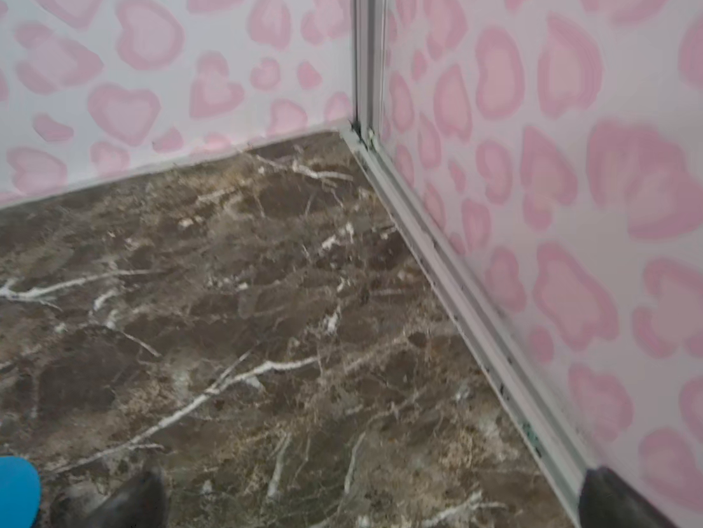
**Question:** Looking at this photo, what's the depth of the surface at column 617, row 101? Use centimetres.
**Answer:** Roughly 26.1 cm.

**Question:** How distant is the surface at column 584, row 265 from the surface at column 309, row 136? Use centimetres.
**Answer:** Roughly 37.1 cm.

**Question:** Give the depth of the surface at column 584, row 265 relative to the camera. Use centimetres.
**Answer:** Roughly 32.6 cm.

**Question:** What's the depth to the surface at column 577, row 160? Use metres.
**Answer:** Roughly 0.304 m.

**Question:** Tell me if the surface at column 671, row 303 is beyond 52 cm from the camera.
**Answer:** No.

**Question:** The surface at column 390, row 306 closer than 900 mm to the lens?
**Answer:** Yes.

